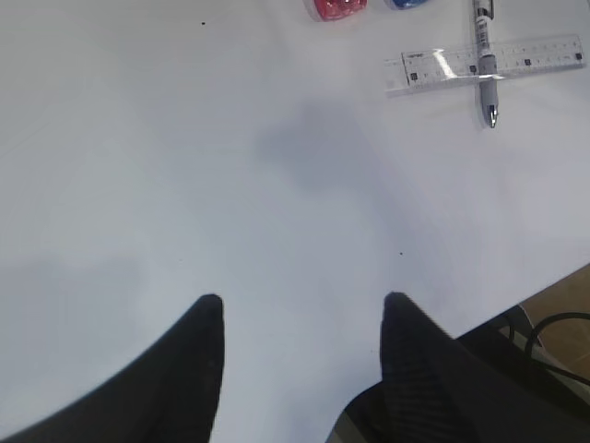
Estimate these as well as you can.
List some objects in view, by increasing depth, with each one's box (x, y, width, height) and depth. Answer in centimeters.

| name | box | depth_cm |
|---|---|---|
| clear plastic ruler | [385, 35, 201, 61] | 33.9 |
| gray pen | [474, 0, 25, 128] | 35.6 |

